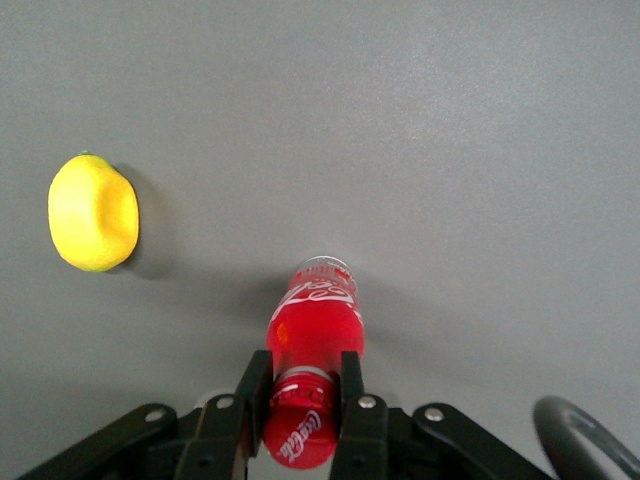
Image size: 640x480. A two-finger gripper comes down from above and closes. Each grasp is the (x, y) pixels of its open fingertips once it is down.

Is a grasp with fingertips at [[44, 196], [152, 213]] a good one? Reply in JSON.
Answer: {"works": true}

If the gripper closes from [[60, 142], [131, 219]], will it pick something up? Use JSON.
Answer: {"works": false, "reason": "slips"}

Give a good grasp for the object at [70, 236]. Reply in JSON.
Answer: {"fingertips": [[46, 207], [153, 217]]}

